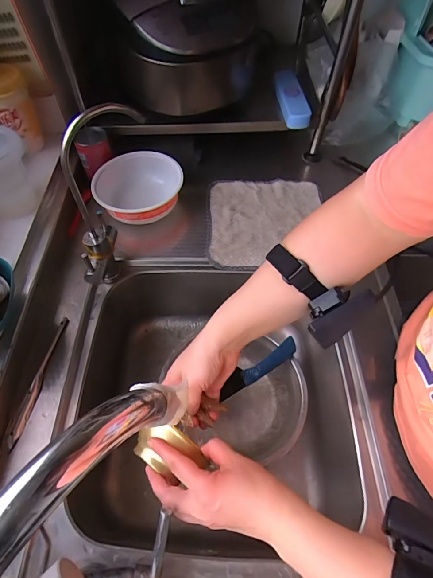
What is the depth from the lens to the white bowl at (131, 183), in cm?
65.9
